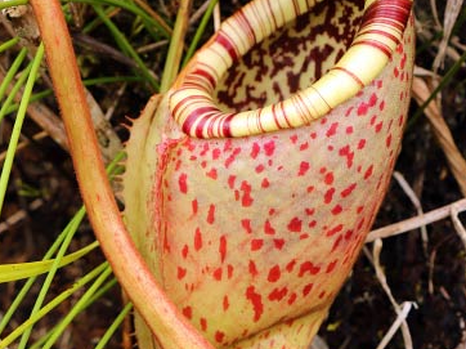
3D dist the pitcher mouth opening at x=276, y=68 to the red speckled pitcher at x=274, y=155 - 61 millimetres
